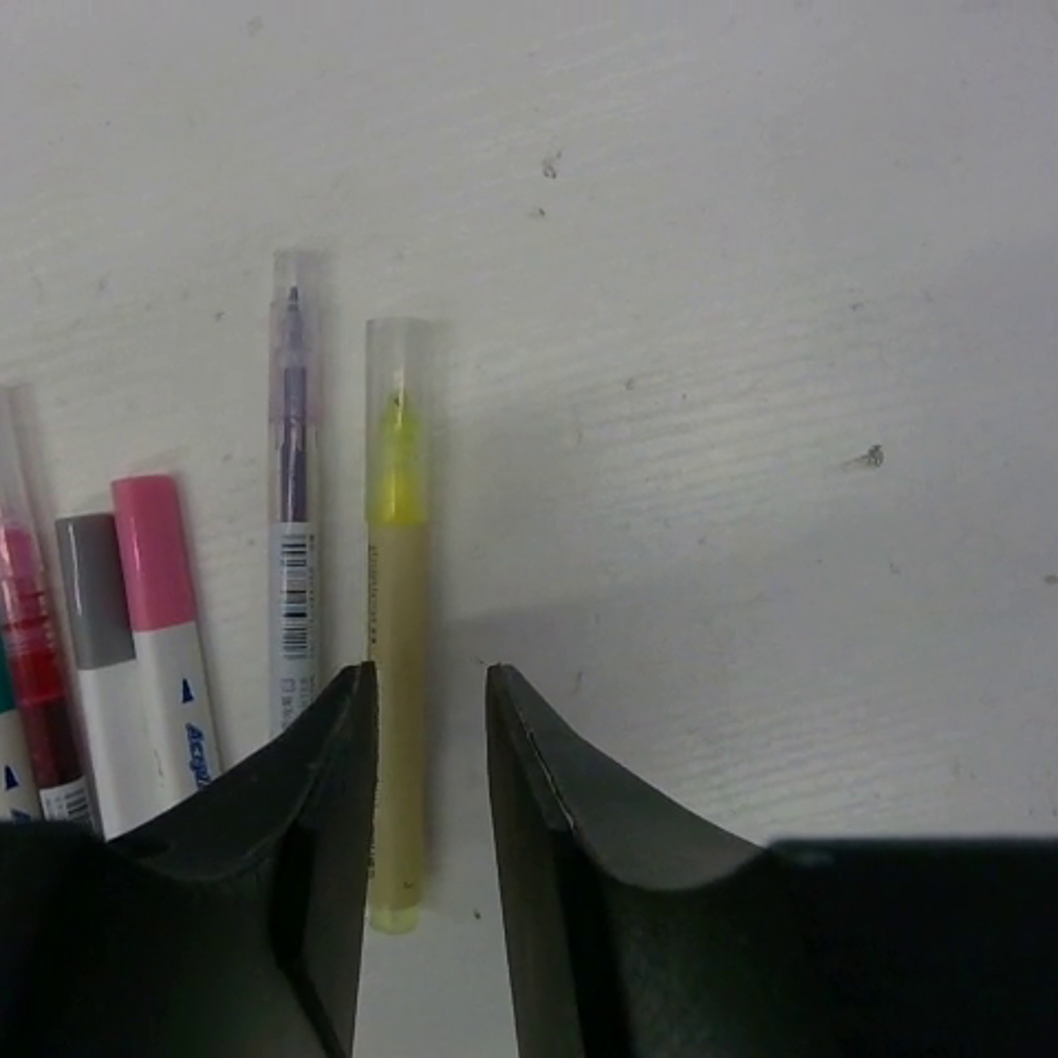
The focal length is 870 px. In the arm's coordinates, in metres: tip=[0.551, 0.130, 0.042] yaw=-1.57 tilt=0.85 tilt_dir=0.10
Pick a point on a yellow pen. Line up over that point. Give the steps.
Yellow pen: at (400, 664)
Spot straight below the gripper: (443, 628)
Offset right in the image ≈ -0.008 m
Offset up in the image ≈ -0.007 m
Image right, in the arm's axes = (cos(yaw), sin(yaw)) = (cos(-1.57), sin(-1.57)) = (0.001, -1.000)
Image up, in the arm's axes = (-sin(yaw), cos(yaw)) = (1.000, 0.001)
Move = offset right × image right + offset up × image up = -0.008 × (0.001, -1.000) + (-0.007) × (1.000, 0.001) = (-0.007, 0.008) m
Goal = tip + move = (0.551, 0.130) + (-0.007, 0.008) = (0.544, 0.138) m
Length of the move = √((-0.007)² + 0.008²) = 0.011 m
Lined up before the move (within 0.02 m)? 0.011 < 0.02, so yes
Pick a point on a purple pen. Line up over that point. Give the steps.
Purple pen: at (292, 554)
Spot straight below the gripper: (443, 628)
Offset right in the image ≈ -0.030 m
Offset up in the image ≈ 0.015 m
Image right, in the arm's axes = (cos(yaw), sin(yaw)) = (cos(-1.57), sin(-1.57)) = (0.001, -1.000)
Image up, in the arm's axes = (-sin(yaw), cos(yaw)) = (1.000, 0.001)
Move = offset right × image right + offset up × image up = -0.030 × (0.001, -1.000) + 0.015 × (1.000, 0.001) = (0.015, 0.030) m
Goal = tip + move = (0.551, 0.130) + (0.015, 0.030) = (0.566, 0.160) m
Length of the move = √(0.015² + 0.030²) = 0.034 m
Lined up before the move (within 0.02 m)? 0.034 ≥ 0.02, so no
